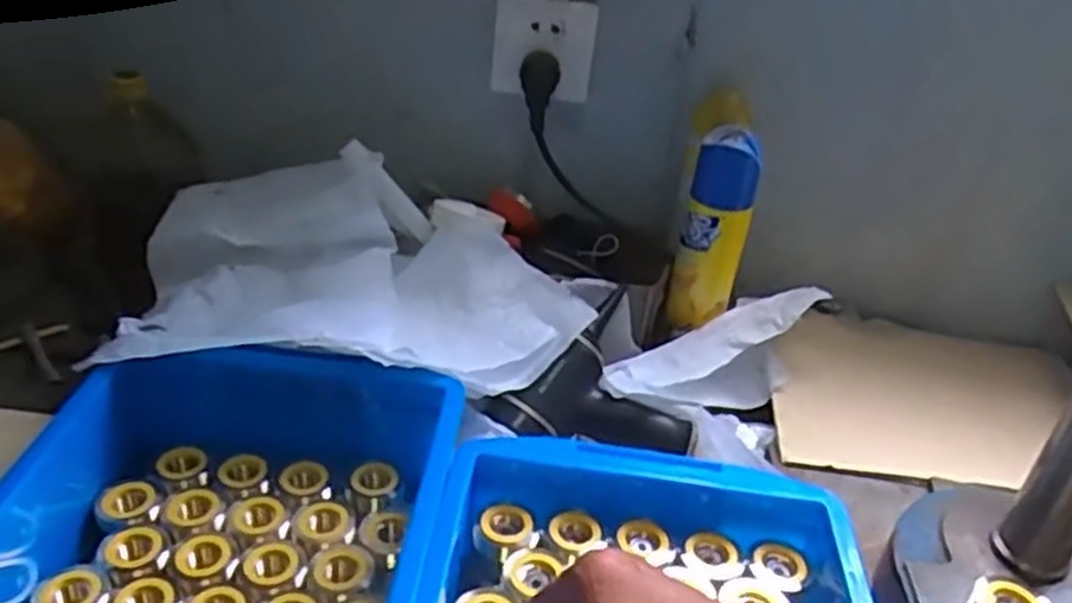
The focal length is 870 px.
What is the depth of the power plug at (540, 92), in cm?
74.7
